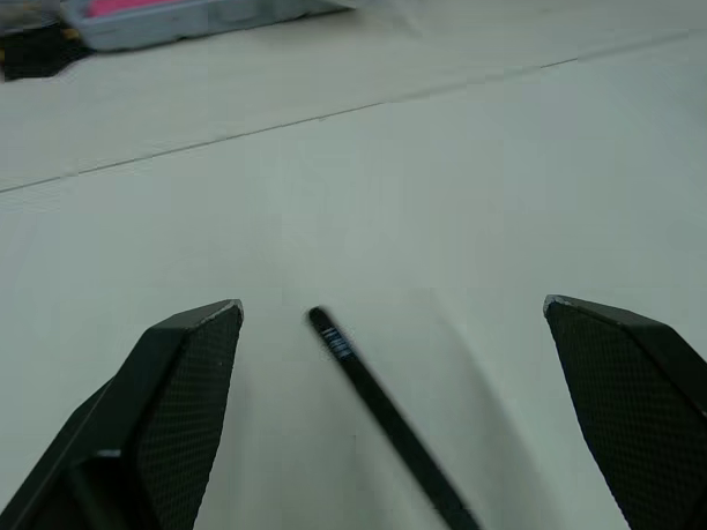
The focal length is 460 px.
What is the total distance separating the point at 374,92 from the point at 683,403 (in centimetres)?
22.8

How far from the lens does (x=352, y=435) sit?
0.130 m

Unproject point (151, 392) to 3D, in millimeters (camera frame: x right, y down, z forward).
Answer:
(-27, 17, 62)

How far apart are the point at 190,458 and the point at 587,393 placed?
7.2 cm

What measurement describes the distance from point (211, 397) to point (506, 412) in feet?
0.291

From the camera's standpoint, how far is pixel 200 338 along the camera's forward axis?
7.6 centimetres

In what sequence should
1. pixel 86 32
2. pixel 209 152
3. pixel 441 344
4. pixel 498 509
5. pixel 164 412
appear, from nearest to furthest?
pixel 164 412, pixel 498 509, pixel 441 344, pixel 209 152, pixel 86 32

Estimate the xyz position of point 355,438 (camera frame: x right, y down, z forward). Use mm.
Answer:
(0, 49, 129)

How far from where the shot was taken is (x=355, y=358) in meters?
0.147

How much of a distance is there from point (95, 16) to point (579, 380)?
1.116ft

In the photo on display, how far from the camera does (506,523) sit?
0.373 ft

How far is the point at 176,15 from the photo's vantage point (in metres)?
0.282

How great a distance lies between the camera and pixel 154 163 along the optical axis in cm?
22.3

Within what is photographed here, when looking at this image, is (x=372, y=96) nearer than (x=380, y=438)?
No

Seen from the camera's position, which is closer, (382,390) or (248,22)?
(382,390)

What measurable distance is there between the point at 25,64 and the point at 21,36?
0.024 meters

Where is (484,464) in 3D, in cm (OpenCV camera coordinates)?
(3.6, 5.5, 12.3)

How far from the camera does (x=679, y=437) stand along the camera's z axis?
0.203 feet

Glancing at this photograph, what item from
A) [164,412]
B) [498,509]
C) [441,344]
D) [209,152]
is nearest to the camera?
[164,412]

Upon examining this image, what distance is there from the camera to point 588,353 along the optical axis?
8.5 cm

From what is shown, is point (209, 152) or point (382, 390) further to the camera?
point (209, 152)

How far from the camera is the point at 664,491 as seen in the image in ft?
0.213

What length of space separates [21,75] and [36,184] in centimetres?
12.3
